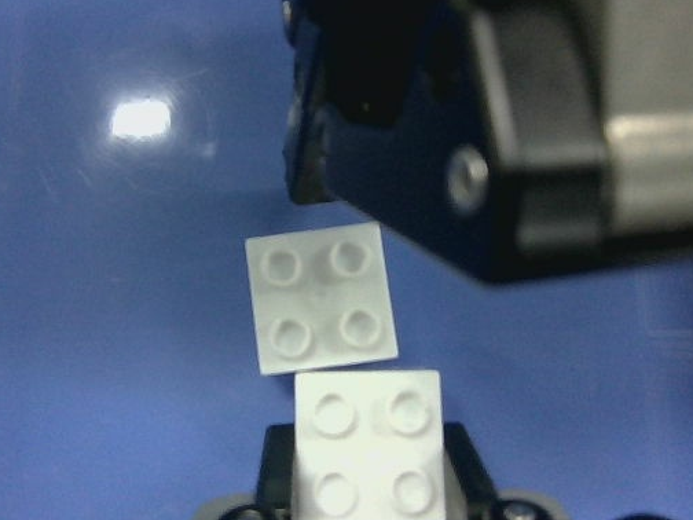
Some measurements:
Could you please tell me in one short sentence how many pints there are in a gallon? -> There are eight pints in a gallon.
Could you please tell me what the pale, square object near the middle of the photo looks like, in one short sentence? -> It looks like a white toy building block.
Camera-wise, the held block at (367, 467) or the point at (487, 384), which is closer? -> Closer: the held block at (367, 467)
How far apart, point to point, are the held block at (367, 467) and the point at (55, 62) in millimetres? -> It comes to 136 mm.
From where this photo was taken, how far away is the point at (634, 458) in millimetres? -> Depth: 165 mm.
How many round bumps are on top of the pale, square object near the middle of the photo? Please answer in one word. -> Four
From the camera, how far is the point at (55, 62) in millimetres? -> Roughly 173 mm.
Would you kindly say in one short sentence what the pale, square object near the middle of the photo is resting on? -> It is resting on a shiny blue surface.
